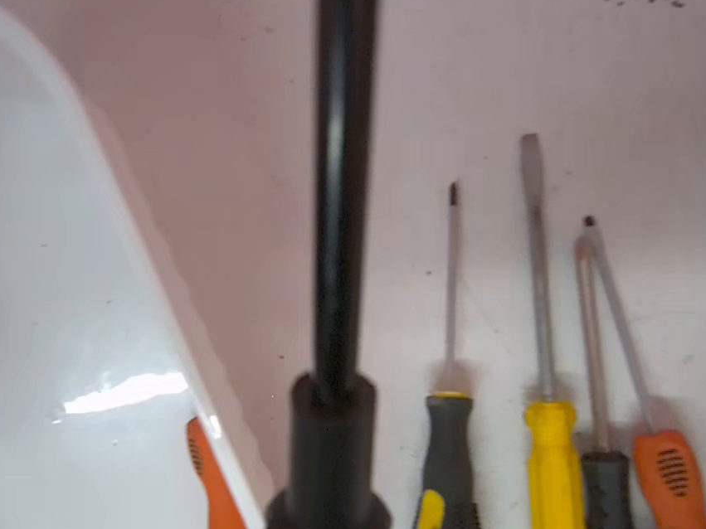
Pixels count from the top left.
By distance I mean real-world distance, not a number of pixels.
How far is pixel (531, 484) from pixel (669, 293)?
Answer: Around 8.0 centimetres, point to point.
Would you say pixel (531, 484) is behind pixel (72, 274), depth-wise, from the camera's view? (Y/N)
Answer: N.
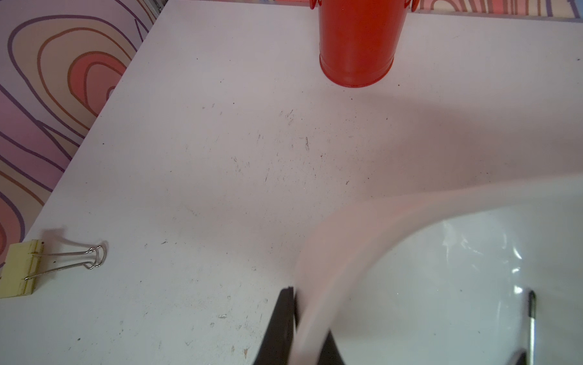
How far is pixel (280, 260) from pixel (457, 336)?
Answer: Around 15.1 centimetres, point to point.
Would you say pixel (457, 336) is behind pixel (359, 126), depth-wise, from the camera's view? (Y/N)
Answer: N.
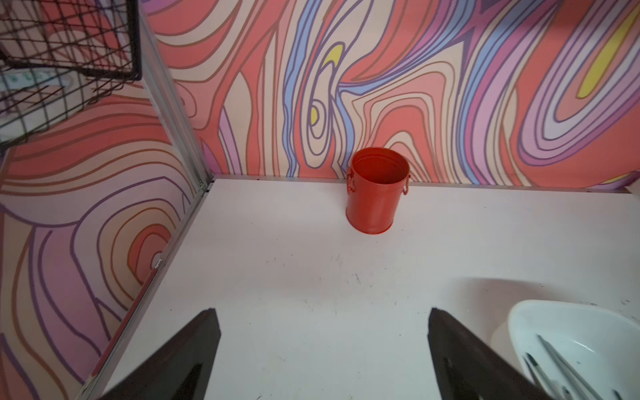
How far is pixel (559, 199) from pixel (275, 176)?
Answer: Around 61.0 centimetres, point to point.
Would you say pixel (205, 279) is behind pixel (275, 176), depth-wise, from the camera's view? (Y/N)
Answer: N.
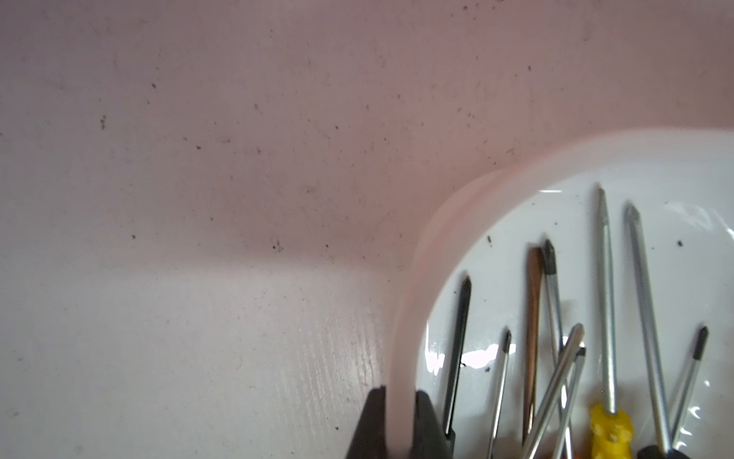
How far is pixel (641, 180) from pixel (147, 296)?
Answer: Around 19.8 centimetres, point to point.
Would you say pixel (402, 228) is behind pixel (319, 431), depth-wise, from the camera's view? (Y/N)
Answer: N.
